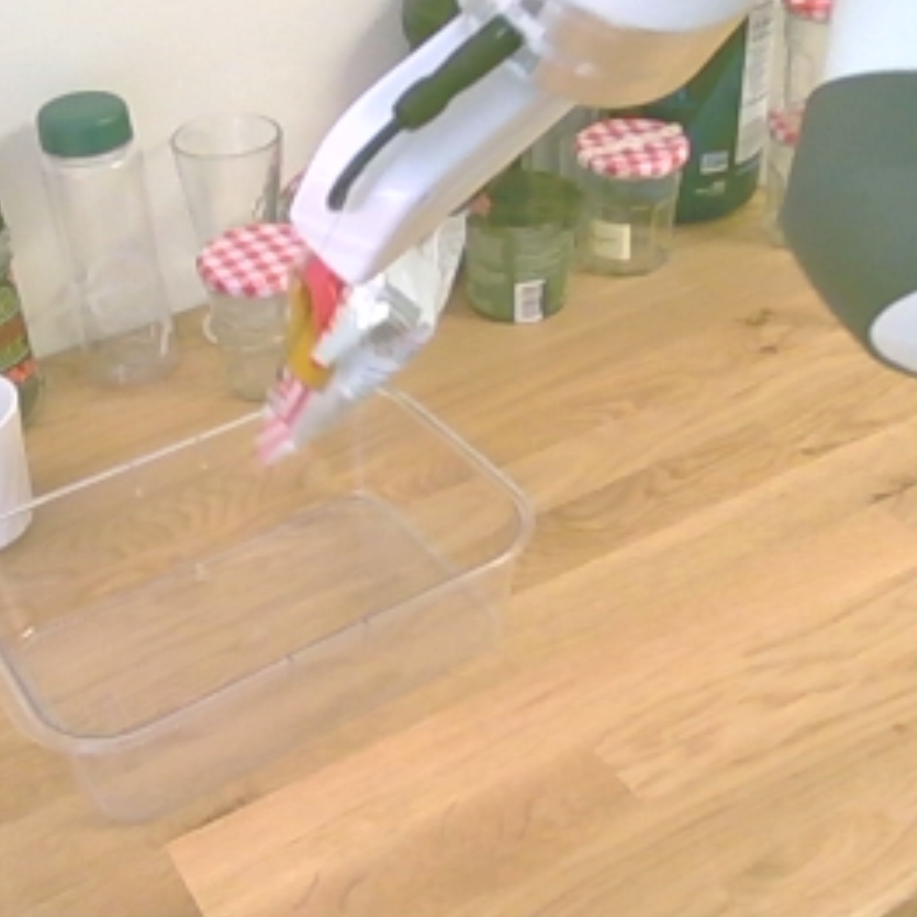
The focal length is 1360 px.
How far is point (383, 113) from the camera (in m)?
0.399
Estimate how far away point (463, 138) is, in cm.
40.1
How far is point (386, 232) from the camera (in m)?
0.416
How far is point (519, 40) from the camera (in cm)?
38.8
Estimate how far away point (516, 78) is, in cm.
40.8
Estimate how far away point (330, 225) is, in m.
0.434
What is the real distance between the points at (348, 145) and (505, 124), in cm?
4.8
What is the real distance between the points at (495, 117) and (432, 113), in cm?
2.9
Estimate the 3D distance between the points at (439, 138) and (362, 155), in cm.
2.8
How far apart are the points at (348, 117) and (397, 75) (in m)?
0.019
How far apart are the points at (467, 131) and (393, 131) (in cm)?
3.1
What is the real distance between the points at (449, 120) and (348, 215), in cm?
4.4
